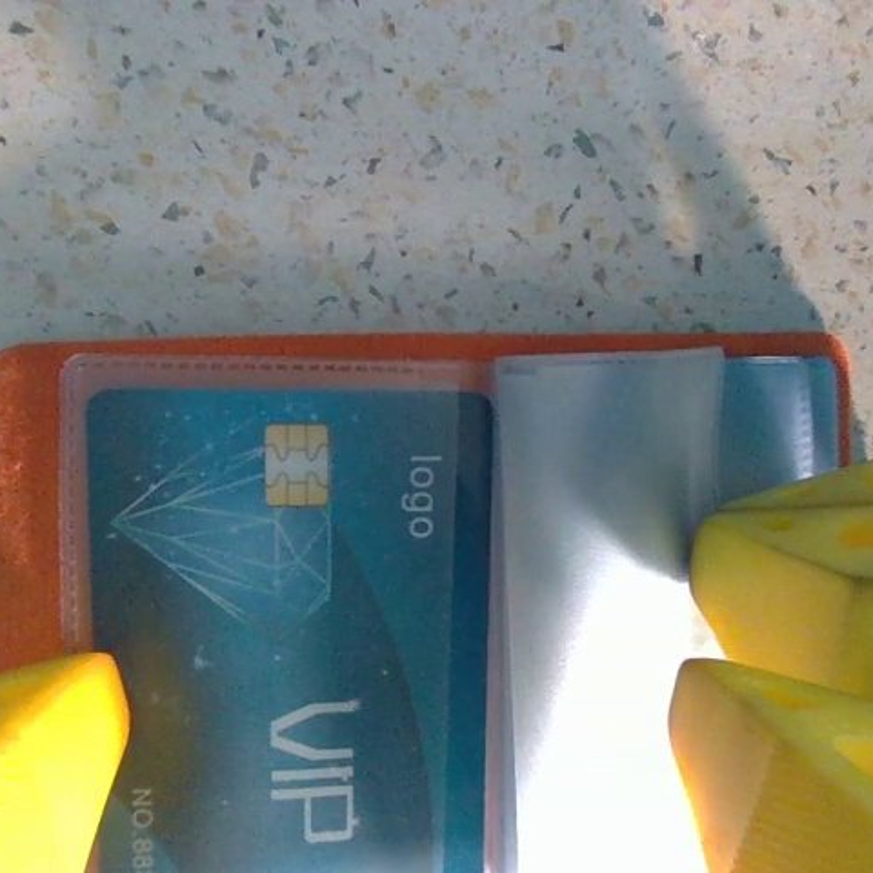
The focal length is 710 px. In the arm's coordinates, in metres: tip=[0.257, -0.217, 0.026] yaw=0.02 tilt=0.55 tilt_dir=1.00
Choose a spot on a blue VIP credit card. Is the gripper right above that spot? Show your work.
Blue VIP credit card: at (275, 601)
Spot straight below the gripper: (369, 668)
Offset right in the picture ≈ -0.013 m
Offset up in the picture ≈ 0.010 m
Picture right, in the arm's axes = (cos(yaw), sin(yaw)) = (cos(0.02), sin(0.02)) = (1.000, 0.020)
Picture up, in the arm's axes = (-sin(yaw), cos(yaw)) = (-0.020, 1.000)
Move = offset right * picture right + offset up * picture up = -0.013 * (1.000, 0.020) + 0.010 * (-0.020, 1.000) = (-0.013, 0.010) m
Goal = tip + move = (0.257, -0.217) + (-0.013, 0.010) = (0.244, -0.207) m
Length of the move = sqrt((-0.013)^2 + 0.010^2) = 0.016 m
Lined up (within 0.02 m)? 0.016 < 0.02, so yes
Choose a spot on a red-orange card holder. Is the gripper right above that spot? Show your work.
Red-orange card holder: at (20, 508)
Spot straight below the gripper: (369, 668)
Offset right in the picture ≈ -0.047 m
Offset up in the picture ≈ 0.024 m
Picture right, in the arm's axes = (cos(yaw), sin(yaw)) = (cos(0.02), sin(0.02)) = (1.000, 0.020)
Picture up, in the arm's axes = (-sin(yaw), cos(yaw)) = (-0.020, 1.000)
Move = offset right * picture right + offset up * picture up = -0.047 * (1.000, 0.020) + 0.024 * (-0.020, 1.000) = (-0.047, 0.023) m
Goal = tip + move = (0.257, -0.217) + (-0.047, 0.023) = (0.210, -0.194) m
Length of the move = sqrt((-0.047)^2 + 0.023^2) = 0.052 m
Lined up (within 0.02 m)? 0.052 >= 0.02, so no
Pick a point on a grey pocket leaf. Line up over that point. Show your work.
Grey pocket leaf: at (604, 546)
Spot straight below the gripper: (369, 668)
Offset right in the picture ≈ 0.038 m
Offset up in the picture ≈ 0.016 m
Picture right, in the arm's axes = (cos(yaw), sin(yaw)) = (cos(0.02), sin(0.02)) = (1.000, 0.020)
Picture up, in the arm's axes = (-sin(yaw), cos(yaw)) = (-0.020, 1.000)
Move = offset right * picture right + offset up * picture up = 0.038 * (1.000, 0.020) + 0.016 * (-0.020, 1.000) = (0.038, 0.017) m
Goal = tip + move = (0.257, -0.217) + (0.038, 0.017) = (0.295, -0.200) m
Length of the move = sqrt(0.038^2 + 0.017^2) = 0.042 m
Lined up before moving (within 0.02 m)? 0.042 >= 0.02, so no
